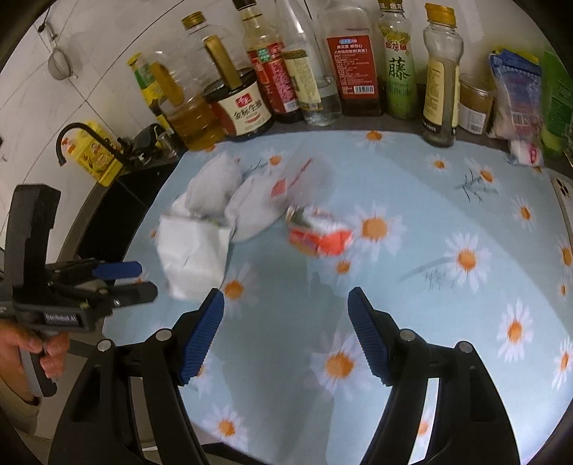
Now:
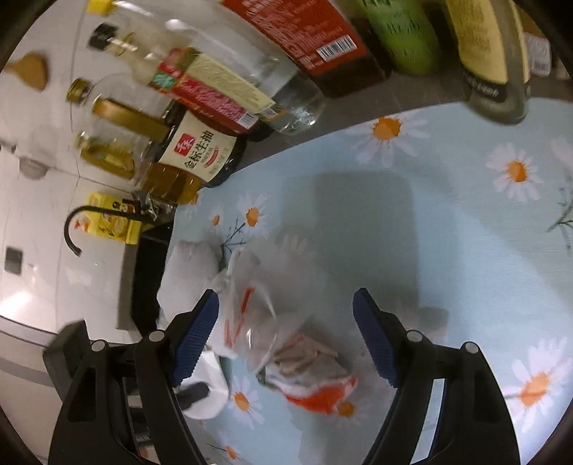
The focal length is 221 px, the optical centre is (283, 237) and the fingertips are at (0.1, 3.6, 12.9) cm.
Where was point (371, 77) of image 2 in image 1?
[371, 112]
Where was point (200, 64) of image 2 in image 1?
[301, 61]
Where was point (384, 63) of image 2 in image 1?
[382, 107]
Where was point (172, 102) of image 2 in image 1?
[246, 70]
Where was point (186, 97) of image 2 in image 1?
[266, 72]
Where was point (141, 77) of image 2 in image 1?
[245, 44]
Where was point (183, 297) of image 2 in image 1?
[218, 186]
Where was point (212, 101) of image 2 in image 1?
[279, 83]
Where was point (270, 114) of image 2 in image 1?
[313, 107]
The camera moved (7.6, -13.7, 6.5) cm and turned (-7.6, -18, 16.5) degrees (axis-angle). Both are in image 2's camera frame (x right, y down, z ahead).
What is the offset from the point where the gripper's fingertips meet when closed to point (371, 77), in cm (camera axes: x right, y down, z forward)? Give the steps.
In image 1: (371, 112)
Lens distortion: too large to triangulate
Estimated depth ~ 14.6 cm
Right of the camera ~ 7.8 cm
Down from the camera ~ -14.2 cm
From the fingertips = (right, down, depth) - fingertips = (7.8, -14.2, 14.6) - (0.1, 3.6, 12.9) = (7.7, -17.8, 1.7) cm
Would closing now pinch that exact spot? no
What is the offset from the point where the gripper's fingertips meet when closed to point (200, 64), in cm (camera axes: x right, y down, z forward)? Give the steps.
In image 1: (301, 61)
Lens distortion: too large to triangulate
Estimated depth ~ 11.5 cm
Right of the camera ~ -6.1 cm
Down from the camera ~ -12.6 cm
From the fingertips = (right, down, depth) - fingertips = (-6.1, -12.6, 11.5) - (0.1, 3.6, 12.9) = (-6.2, -16.2, -1.4) cm
Would closing now pinch that exact spot? no
